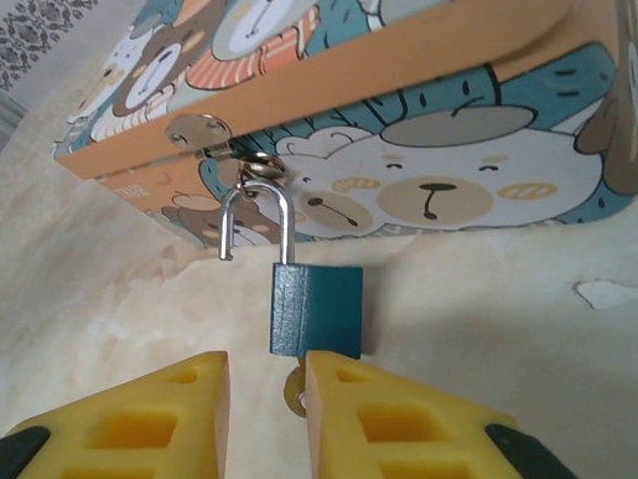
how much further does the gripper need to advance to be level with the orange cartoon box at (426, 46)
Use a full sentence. In the pointing direction, the distance still to close between the jaws and the orange cartoon box at (426, 46) is 1.5 centimeters.
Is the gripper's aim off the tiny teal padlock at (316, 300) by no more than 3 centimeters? Yes
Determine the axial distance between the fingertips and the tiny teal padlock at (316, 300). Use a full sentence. The remaining forward travel before the fingers are even with the tiny teal padlock at (316, 300) is 3.4 centimeters.
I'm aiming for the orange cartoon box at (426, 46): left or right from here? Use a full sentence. To bring the tool in line with the orange cartoon box at (426, 46), nudge it right.
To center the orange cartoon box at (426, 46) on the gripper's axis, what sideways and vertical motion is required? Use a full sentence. The alignment correction needed for the orange cartoon box at (426, 46) in the gripper's own frame is 2.7 centimeters to the right and 5.9 centimeters up.
